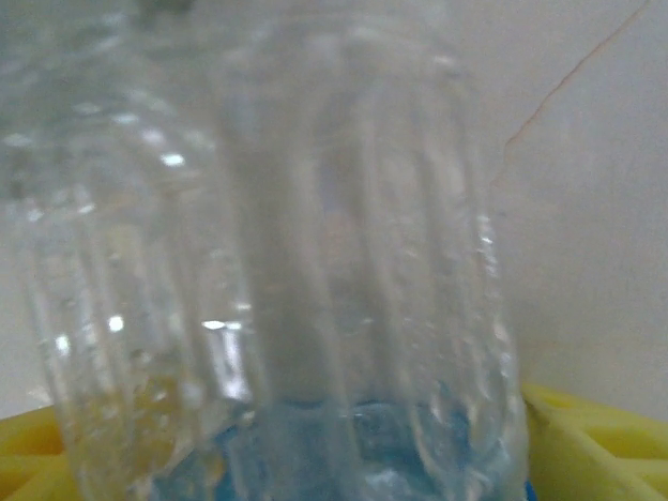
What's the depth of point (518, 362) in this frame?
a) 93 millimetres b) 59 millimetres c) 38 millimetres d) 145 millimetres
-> a
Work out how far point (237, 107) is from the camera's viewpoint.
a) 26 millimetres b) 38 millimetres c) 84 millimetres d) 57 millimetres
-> c
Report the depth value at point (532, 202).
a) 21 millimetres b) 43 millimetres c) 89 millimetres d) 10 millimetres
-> c
